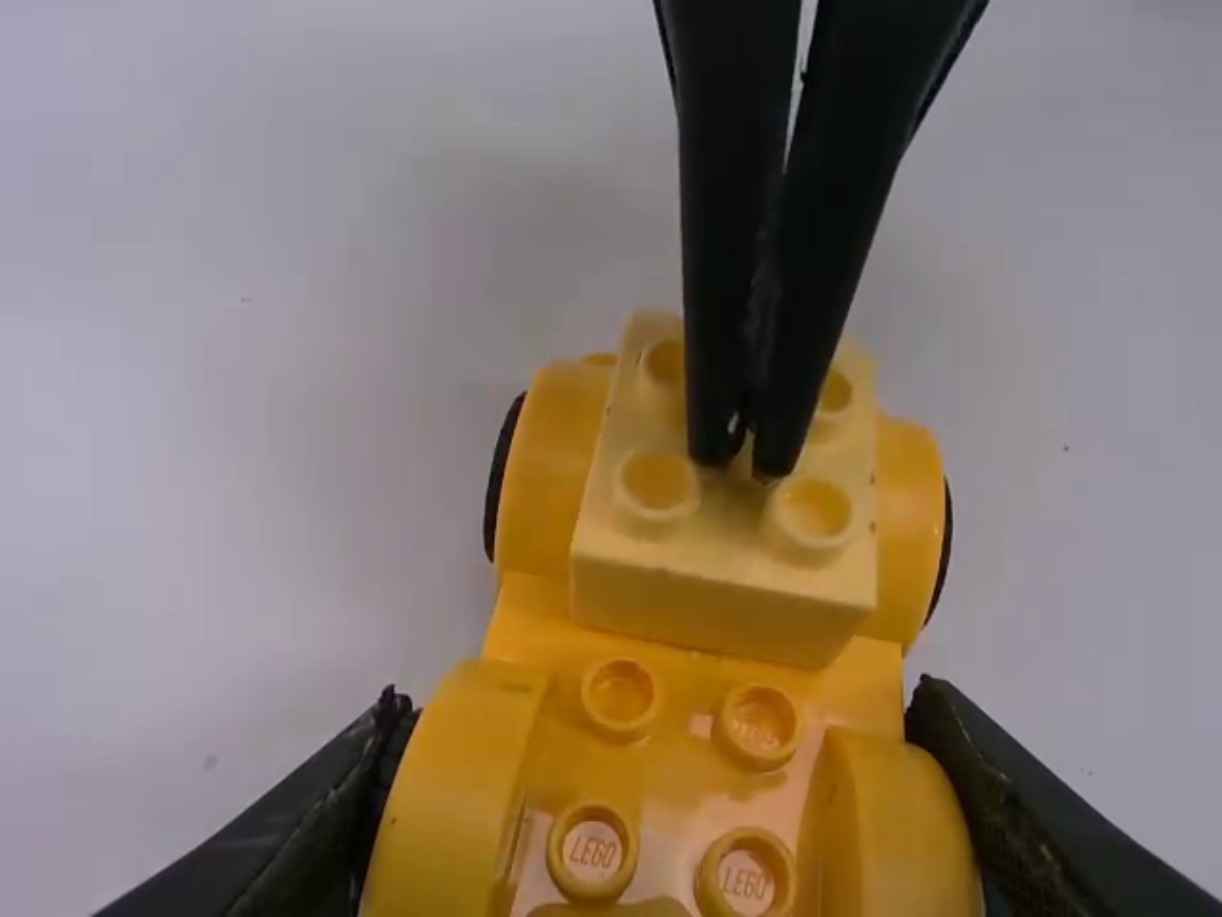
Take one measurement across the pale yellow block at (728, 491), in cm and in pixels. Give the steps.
Physical span ≈ 3.2 cm
Opposite edges: (591, 466), (875, 518)
Apparent span = √((875 − 591)² + (518 − 466)²) = 289 px
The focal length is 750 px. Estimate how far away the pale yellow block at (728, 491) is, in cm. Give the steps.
Distance = focal length × physical span ÷ apparent span = 750 × 3.2 ÷ 289 = 8.3 cm
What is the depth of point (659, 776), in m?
0.084
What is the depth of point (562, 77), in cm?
20.7
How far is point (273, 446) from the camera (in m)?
0.129
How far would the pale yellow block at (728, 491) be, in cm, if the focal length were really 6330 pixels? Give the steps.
Distance = focal length × physical span ÷ apparent span = 6330 × 3.2 ÷ 289 = 70.1 cm
